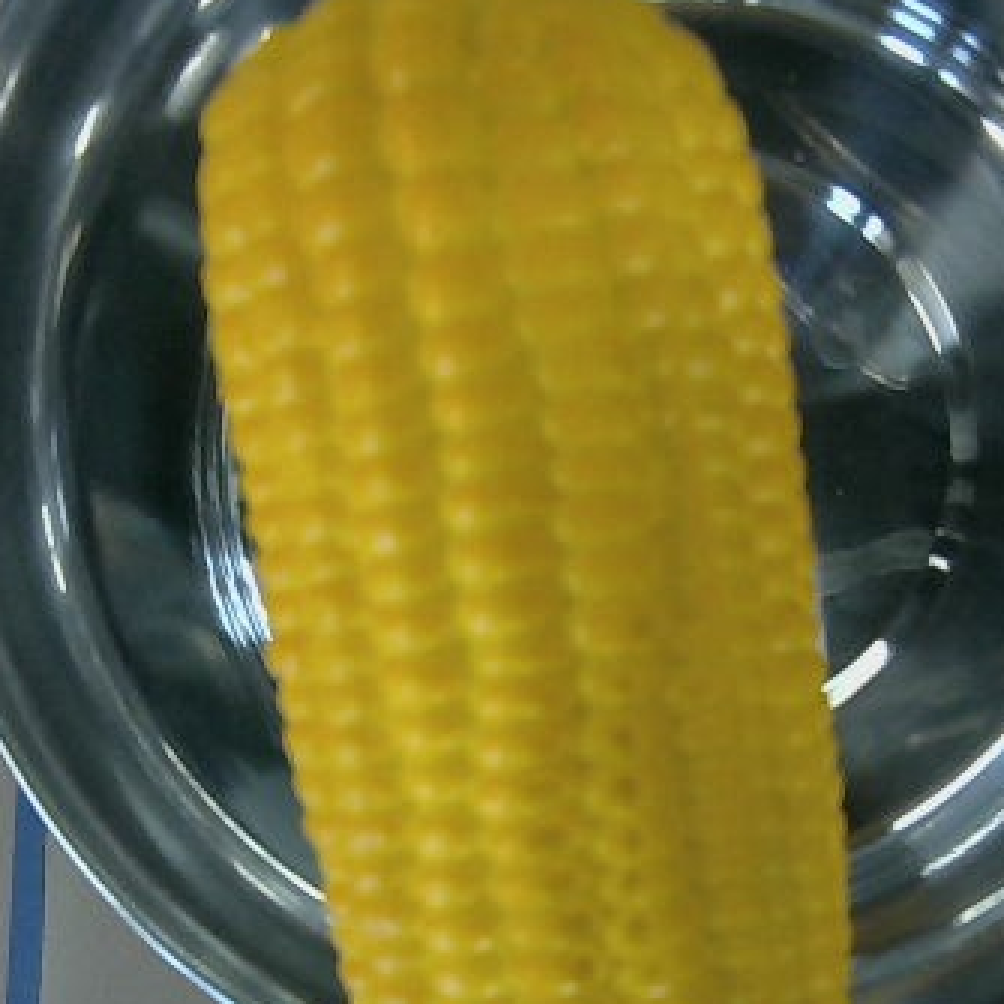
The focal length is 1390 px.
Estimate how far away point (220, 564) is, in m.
0.292
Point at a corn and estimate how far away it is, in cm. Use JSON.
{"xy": [502, 349], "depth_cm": 11.4}
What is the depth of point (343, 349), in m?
0.117
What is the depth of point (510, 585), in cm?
11.6
